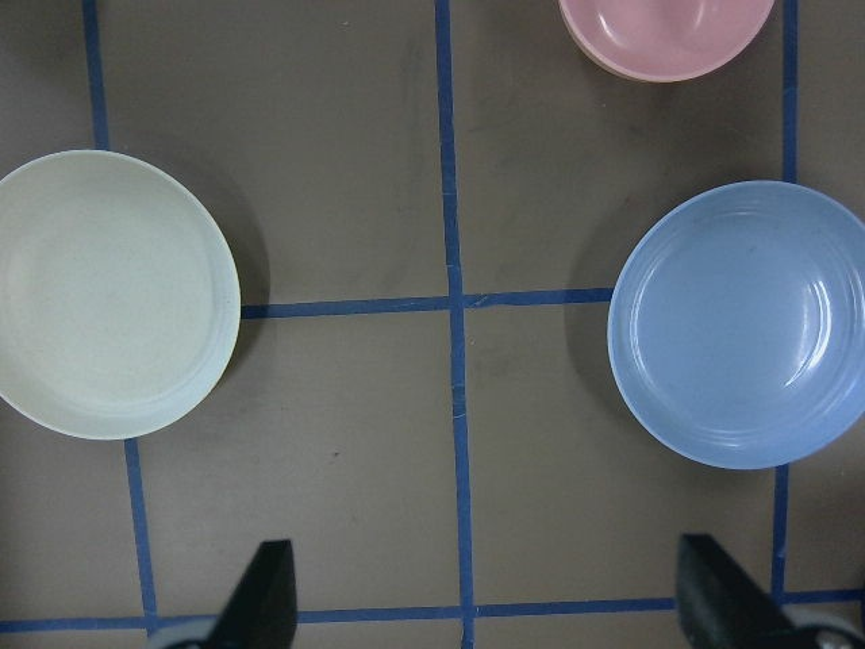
In the end effector frame, the vertical misalignment between the approach axis and the light blue plate seen at column 738, row 326 is 0.024 metres up.
The sideways and vertical offset from the gripper's axis to the cream-white plate seen at column 107, row 292 is 0.249 metres left and 0.048 metres up.
Judging by eye, the cream-white plate seen at column 107, row 292 is 0.452 metres from the camera.
To center on the light blue plate seen at column 738, row 326, the arm must translate right.
Depth-wise, along the approach, the light blue plate seen at column 738, row 326 lies in front of the fingers by 0.297 metres.
